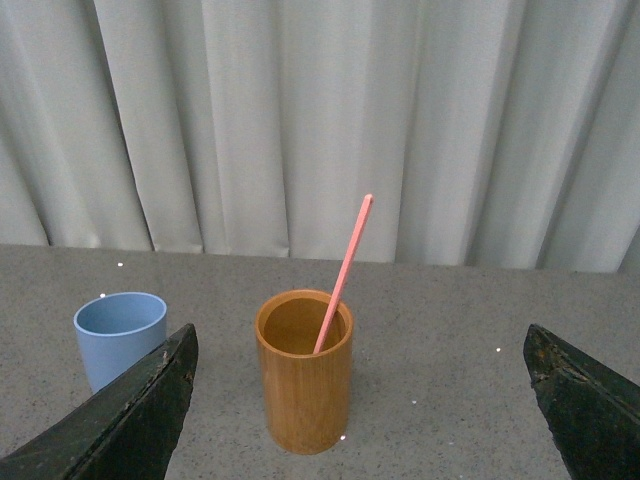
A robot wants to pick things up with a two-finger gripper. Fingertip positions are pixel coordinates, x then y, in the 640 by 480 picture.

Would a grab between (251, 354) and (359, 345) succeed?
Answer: Yes

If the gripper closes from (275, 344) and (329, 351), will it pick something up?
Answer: No

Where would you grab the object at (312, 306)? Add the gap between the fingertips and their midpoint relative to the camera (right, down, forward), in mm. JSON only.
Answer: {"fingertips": [[252, 324], [357, 329]], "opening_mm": 90, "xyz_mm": [-13, 70, 340]}

